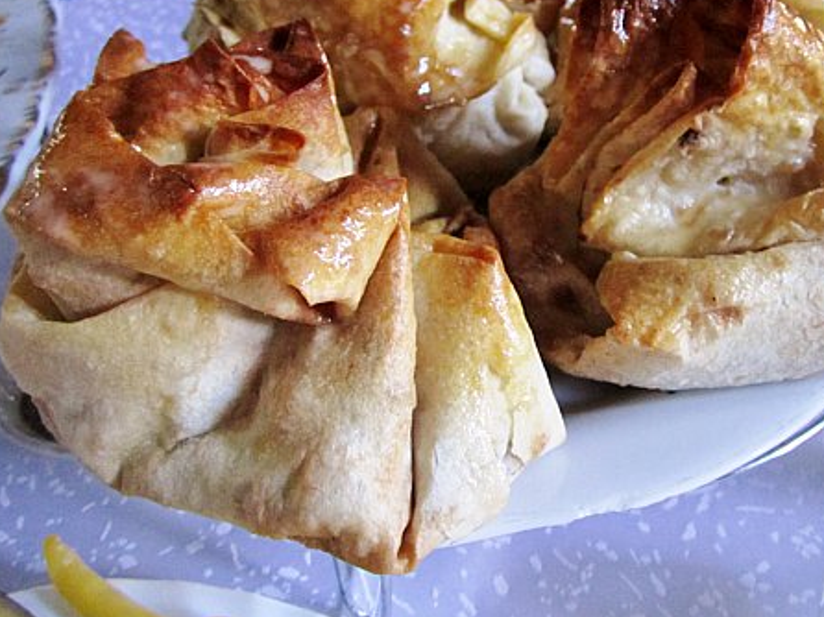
How far away from the viewer does the baked pastry parcel near (272, 307) sit? That's 363 millimeters.
How far is the white ceramic plate near (680, 423) located from the baked pastry parcel near (272, 307)? Roughly 105 millimeters in a straight line.
Going by depth from the camera, is the white ceramic plate near (680, 423) the nearer one relative to the spot at (481, 30)? (yes/no) yes
The spot at (481, 30) and the spot at (96, 396): distance? Roughly 154 millimeters.
distance camera the spot at (235, 409) It's roughly 374 millimeters from the lens.
Distance of the spot at (96, 396) from the lens? The camera is 368 millimeters from the spot at (96, 396).
